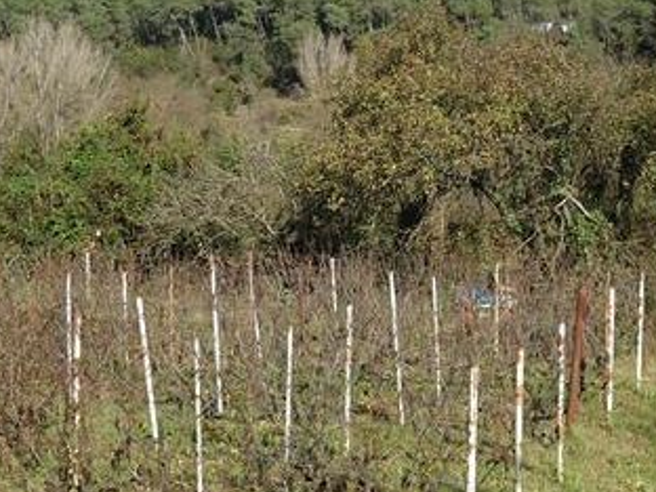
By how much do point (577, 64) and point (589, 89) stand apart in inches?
31.7

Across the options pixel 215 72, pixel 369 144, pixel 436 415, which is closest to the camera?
pixel 436 415

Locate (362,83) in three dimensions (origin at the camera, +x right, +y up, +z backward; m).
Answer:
(0.51, 2.36, -17.18)

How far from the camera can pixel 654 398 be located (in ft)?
41.5

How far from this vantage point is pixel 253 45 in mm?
48910

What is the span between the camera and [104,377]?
32.9 ft

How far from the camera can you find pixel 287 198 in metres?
19.1

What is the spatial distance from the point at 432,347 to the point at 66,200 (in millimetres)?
9680

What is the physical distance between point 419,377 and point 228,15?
138ft

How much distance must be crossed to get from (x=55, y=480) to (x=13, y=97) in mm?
28605

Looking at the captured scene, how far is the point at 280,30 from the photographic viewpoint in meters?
49.1

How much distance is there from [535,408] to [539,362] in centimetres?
79

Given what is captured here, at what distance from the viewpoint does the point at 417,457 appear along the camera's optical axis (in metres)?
8.13

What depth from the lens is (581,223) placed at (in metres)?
16.9

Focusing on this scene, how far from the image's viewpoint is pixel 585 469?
9343 millimetres

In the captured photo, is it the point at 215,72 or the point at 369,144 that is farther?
the point at 215,72

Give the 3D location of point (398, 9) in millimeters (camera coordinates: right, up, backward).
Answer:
(2787, 9346, -46732)

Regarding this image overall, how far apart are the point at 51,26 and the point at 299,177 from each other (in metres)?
27.7

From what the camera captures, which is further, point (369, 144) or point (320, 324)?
point (369, 144)

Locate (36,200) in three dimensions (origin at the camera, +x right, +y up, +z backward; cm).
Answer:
(-451, 71, -1870)

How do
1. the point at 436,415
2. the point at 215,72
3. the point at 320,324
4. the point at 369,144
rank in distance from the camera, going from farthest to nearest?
the point at 215,72 > the point at 369,144 > the point at 320,324 > the point at 436,415

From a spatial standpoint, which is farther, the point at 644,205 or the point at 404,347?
the point at 644,205

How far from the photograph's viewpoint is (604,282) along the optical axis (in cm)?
1560
